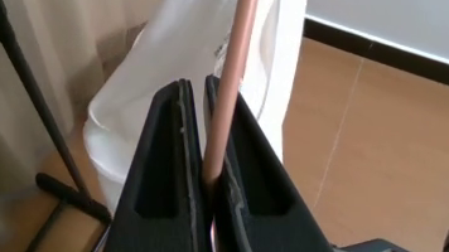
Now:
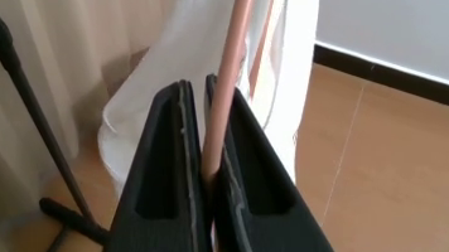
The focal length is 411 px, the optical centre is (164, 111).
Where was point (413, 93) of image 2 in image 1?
[411, 72]
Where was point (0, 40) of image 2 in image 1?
out of view
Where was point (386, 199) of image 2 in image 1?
[381, 177]
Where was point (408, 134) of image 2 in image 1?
[404, 112]
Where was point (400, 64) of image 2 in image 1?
[399, 43]
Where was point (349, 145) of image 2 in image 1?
[346, 123]
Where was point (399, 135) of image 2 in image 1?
[396, 114]
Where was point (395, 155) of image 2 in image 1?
[391, 134]
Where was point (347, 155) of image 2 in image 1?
[344, 133]
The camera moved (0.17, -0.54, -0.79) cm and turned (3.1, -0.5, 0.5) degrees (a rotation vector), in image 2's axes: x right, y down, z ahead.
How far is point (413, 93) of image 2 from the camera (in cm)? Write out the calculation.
In image 1: (411, 72)
Lens distortion: small
Without the rotation = (411, 72) rotated by (-3.1, 0.5, -0.5) degrees = (415, 92)
Parallax in x = 415 − 413 = 2 px, too small to triangulate
Depth by eye ≈ 150.1 cm
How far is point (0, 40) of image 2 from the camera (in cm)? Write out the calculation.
In image 1: out of view, so can't triangulate
Depth by eye ≈ 56.8 cm
